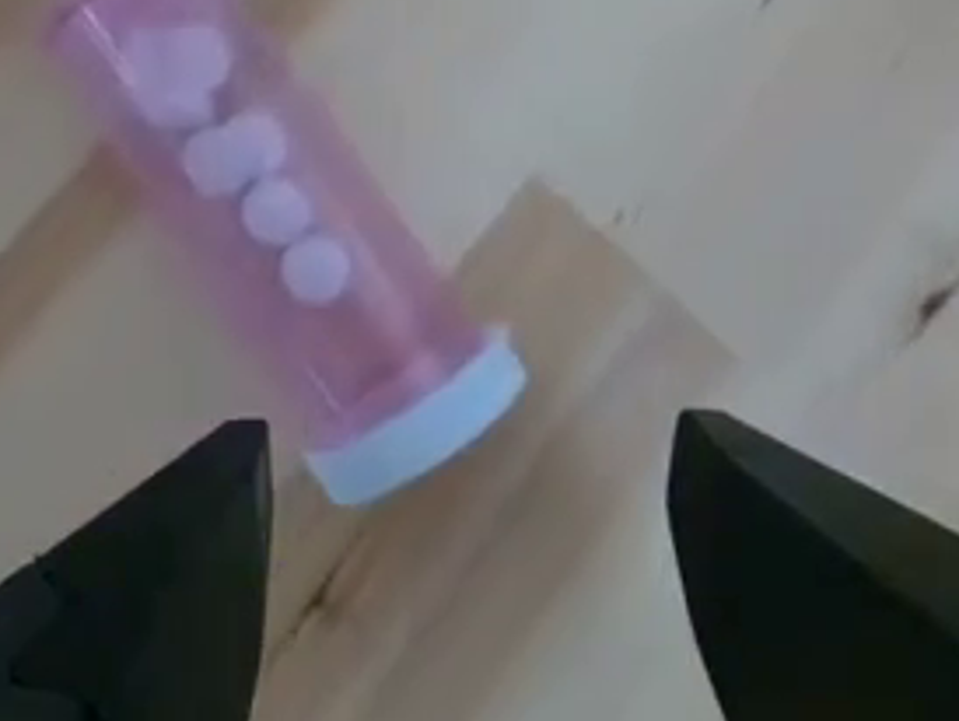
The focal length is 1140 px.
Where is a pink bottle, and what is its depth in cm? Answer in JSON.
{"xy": [400, 383], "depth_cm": 12.1}
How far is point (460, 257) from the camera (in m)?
0.145
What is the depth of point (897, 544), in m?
0.078
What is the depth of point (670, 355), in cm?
15.1
